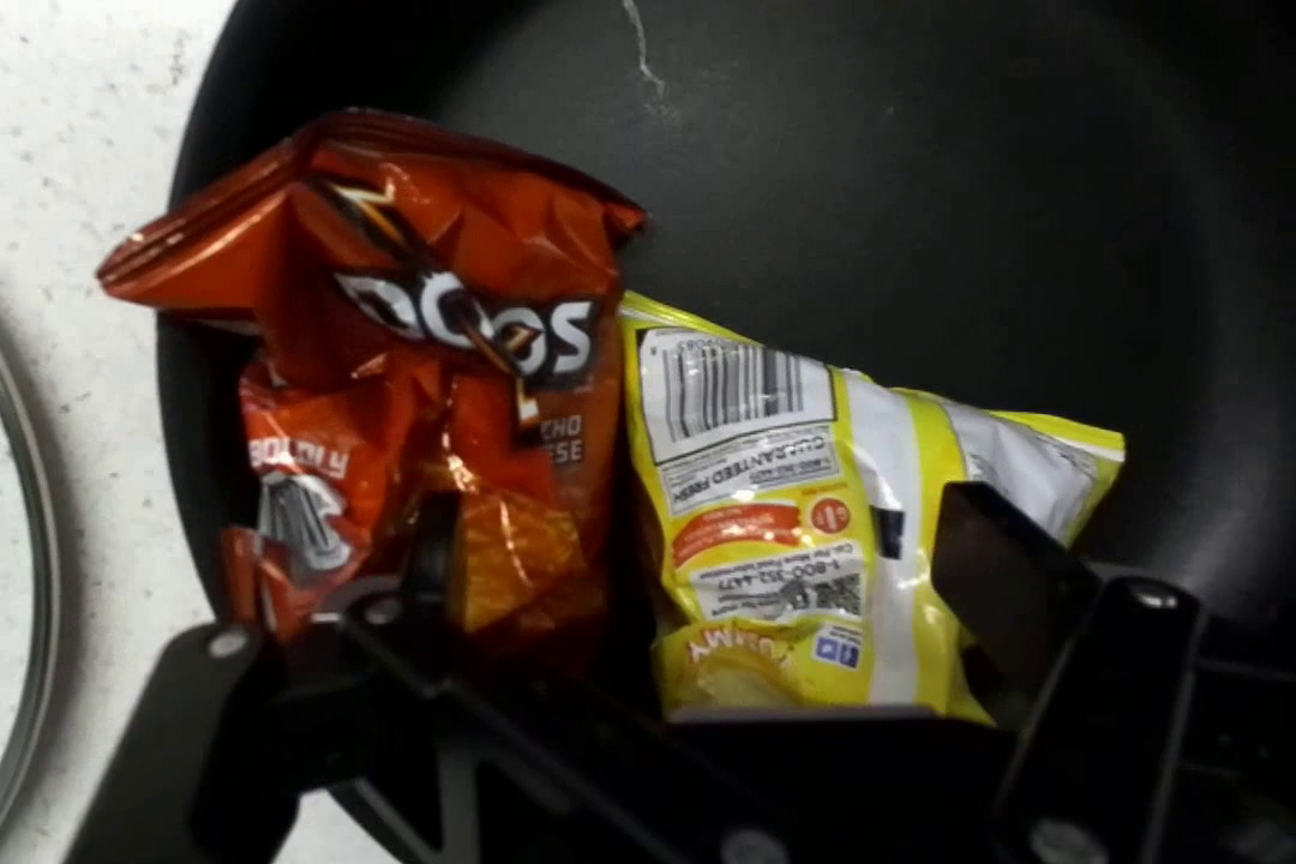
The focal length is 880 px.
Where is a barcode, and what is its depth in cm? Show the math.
Position in the image: (733, 382)
Opposite edges: (665, 396), (799, 363)
Span in the image = √((799 − 665)² + (396 − 363)²) = 138 px
Physical span ≈ 3.1 cm
Distance = focal length × physical span ÷ span in the image = 880 × 3.1 ÷ 138 = 19.8 cm
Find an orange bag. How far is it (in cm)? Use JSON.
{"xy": [408, 244], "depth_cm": 16.3}
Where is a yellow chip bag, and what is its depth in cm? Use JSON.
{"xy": [797, 460], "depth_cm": 18.3}
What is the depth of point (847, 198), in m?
0.223
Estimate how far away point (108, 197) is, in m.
0.230
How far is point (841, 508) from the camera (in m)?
0.181
